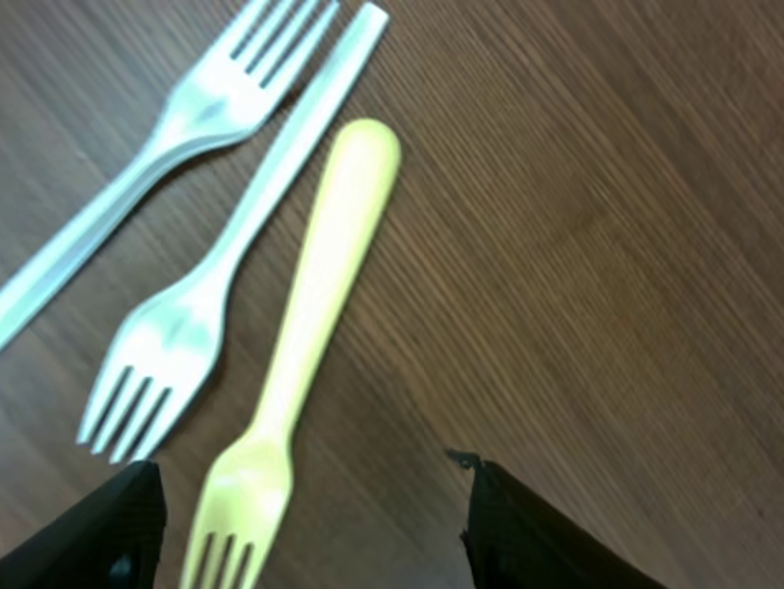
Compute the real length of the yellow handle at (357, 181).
4.1 in
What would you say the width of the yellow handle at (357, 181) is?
0.7 in
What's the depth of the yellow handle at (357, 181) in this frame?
6.7 in
